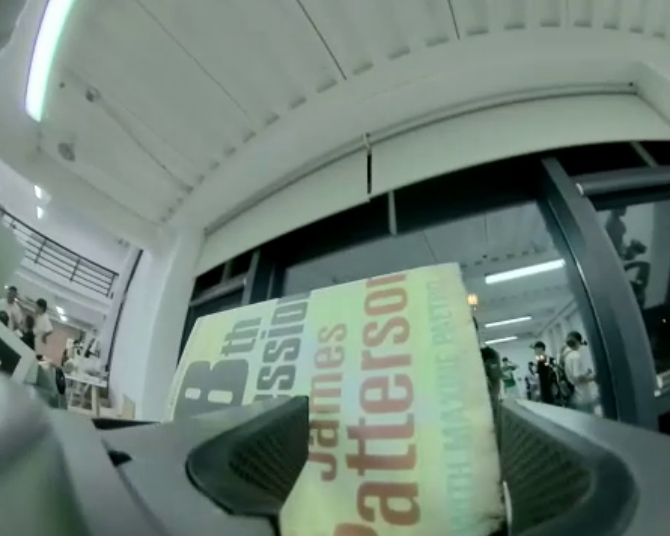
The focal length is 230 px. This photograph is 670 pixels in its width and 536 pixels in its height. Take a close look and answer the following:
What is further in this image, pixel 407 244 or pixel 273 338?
pixel 407 244

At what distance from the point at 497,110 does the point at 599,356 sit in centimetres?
124.3

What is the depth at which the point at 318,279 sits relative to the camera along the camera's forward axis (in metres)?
3.652

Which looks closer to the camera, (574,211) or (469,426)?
(469,426)

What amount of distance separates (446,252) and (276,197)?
2171mm

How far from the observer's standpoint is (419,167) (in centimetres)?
95.2

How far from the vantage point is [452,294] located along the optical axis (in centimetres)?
9.4

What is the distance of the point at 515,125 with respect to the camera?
0.755 metres

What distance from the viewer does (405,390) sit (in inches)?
3.21

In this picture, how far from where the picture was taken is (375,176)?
3.575ft

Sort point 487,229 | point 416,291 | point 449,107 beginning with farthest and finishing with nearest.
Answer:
point 487,229, point 449,107, point 416,291

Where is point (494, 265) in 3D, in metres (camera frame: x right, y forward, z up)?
(2.293, 2.755, 0.078)

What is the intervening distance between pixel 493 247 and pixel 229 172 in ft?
9.771

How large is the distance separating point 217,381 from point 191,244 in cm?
227.5

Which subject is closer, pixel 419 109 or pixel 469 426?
pixel 469 426

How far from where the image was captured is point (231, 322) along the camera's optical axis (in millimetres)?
155

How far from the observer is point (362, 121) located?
121.1 cm

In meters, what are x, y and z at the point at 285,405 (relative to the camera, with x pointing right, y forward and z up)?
(-0.020, 0.076, -0.049)

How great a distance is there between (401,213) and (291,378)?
1.303 m

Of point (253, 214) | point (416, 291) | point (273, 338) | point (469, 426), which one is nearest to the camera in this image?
point (469, 426)

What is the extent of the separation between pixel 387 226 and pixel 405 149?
0.441 metres

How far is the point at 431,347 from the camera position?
0.283 ft

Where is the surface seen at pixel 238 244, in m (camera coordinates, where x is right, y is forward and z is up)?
(-0.680, 1.622, 0.167)
